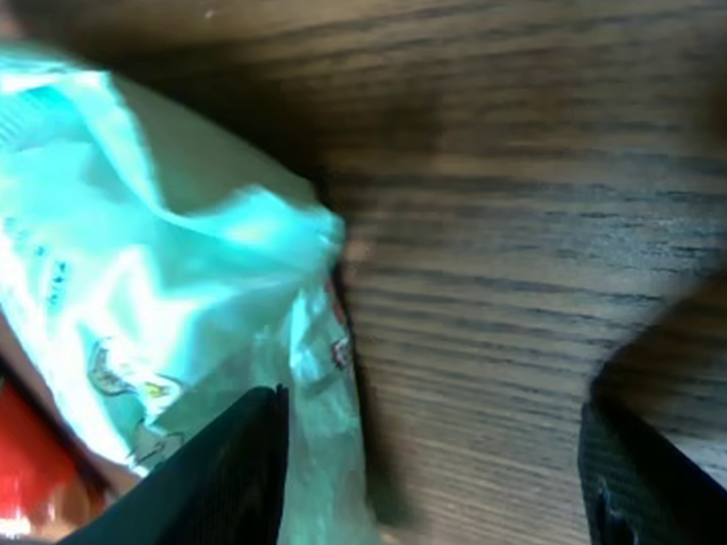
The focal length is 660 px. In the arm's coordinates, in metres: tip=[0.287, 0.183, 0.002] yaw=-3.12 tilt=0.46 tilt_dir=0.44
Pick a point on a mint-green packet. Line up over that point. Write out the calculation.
Mint-green packet: at (152, 241)
Spot straight below the gripper: (468, 361)
Offset right in the image ≈ -0.031 m
Offset up in the image ≈ 0.034 m
Image right, in the arm's axes = (cos(yaw), sin(yaw)) = (cos(-3.12), sin(-3.12)) = (-1.000, -0.022)
Image up, in the arm's axes = (-sin(yaw), cos(yaw)) = (0.022, -1.000)
Move = offset right × image right + offset up × image up = -0.031 × (-1.000, -0.022) + 0.034 × (0.022, -1.000) = (0.032, -0.033) m
Goal = tip + move = (0.287, 0.183) + (0.032, -0.033) = (0.319, 0.150) m
Length of the move = √(0.032² + (-0.033)²) = 0.046 m
Lined up already (within 0.02 m)? 0.046 ≥ 0.02, so no
